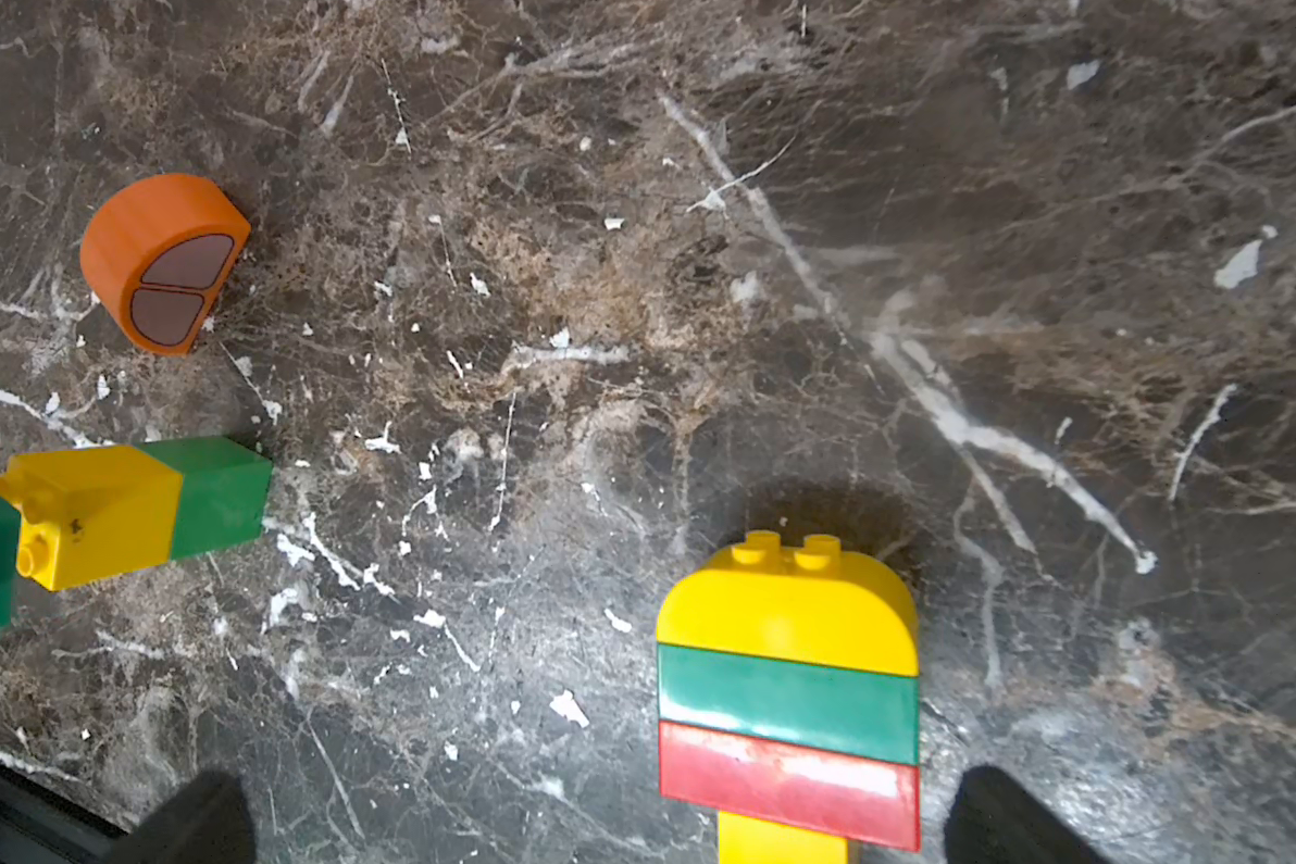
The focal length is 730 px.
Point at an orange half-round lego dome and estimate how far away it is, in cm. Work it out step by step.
Location: (163, 240)
Opposite edges: (120, 328), (196, 176)
Span in pixels = √((196 - 120)² + (328 - 176)²) = 170 px
Real span ≈ 6.2 cm
Distance = focal length · real span / span in pixels = 730 · 6.2 / 170 = 26.6 cm
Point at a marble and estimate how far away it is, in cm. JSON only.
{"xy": [983, 159], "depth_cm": 18.7}
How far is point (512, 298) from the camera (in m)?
0.245
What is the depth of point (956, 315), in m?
0.190
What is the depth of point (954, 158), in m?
0.190
